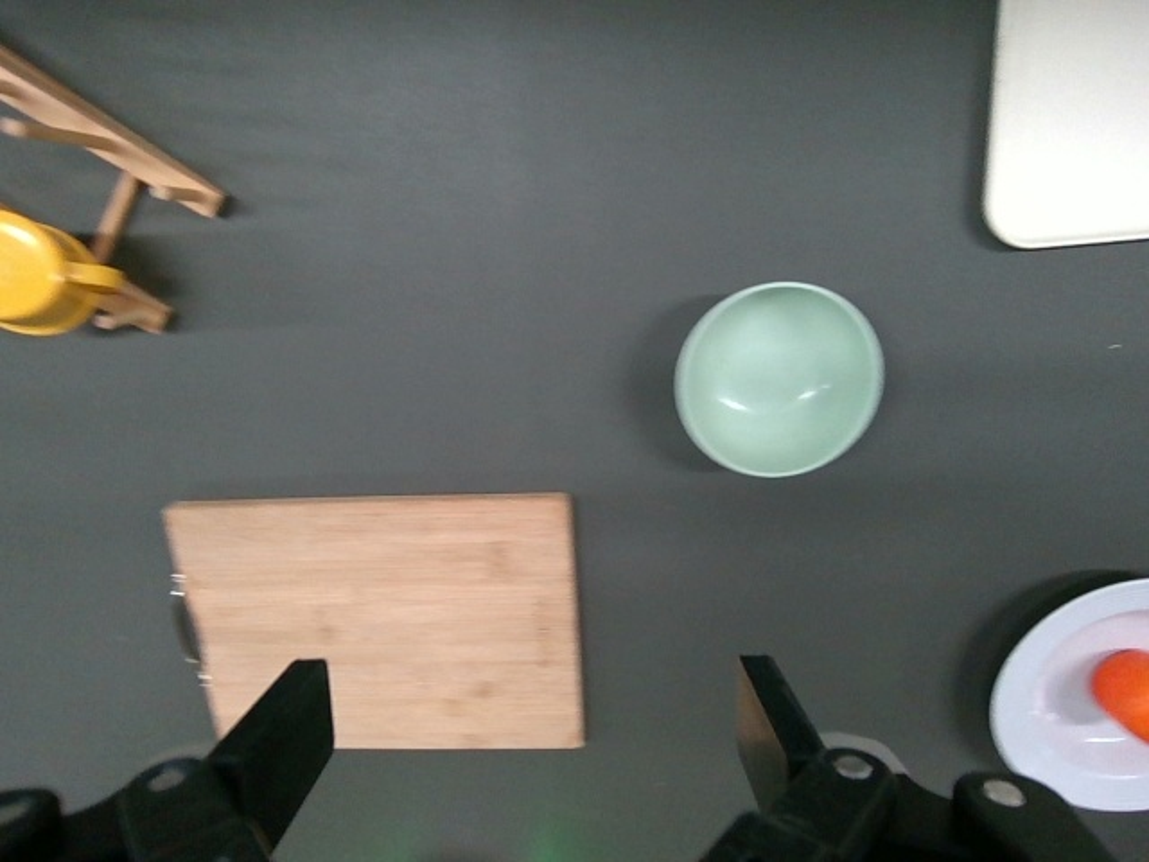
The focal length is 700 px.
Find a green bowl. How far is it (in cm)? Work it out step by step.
Pixel: (780, 372)
Edges: (675, 379), (882, 379)
Span in pixels = 882 − 675 = 207 px
Real span ≈ 13.7 cm
Depth = focal length × real span ÷ span in pixels = 700 × 13.7 ÷ 207 = 46.3 cm
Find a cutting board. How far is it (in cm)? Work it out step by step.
Pixel: (437, 606)
Edges: (194, 627), (577, 620)
Span in pixels = √((577 − 194)² + (627 − 620)²) = 383 px
Real span ≈ 33.3 cm
Depth = focal length × real span ÷ span in pixels = 700 × 33.3 ÷ 383 = 60.9 cm
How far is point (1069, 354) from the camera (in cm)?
50.7
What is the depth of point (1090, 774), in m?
0.585
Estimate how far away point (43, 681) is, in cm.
63.6
